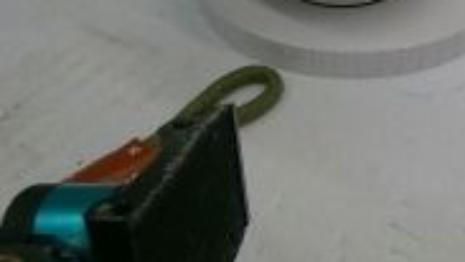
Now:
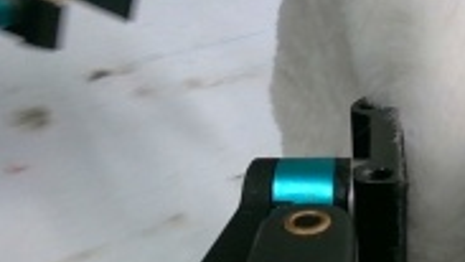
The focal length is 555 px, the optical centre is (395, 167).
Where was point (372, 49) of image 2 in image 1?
out of view
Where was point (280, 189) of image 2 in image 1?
moved
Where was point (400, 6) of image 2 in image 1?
out of view
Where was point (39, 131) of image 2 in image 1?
out of view
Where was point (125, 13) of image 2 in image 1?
out of view
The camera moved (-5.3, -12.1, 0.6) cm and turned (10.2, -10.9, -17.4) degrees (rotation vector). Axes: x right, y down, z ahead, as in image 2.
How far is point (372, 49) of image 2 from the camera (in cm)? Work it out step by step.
Match in image 1: out of view, so can't triangulate
Depth by eye ~ 10.9 cm
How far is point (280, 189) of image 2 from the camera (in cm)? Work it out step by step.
Match in image 1: it moved, so can't triangulate
Depth by eye ~ 8.7 cm
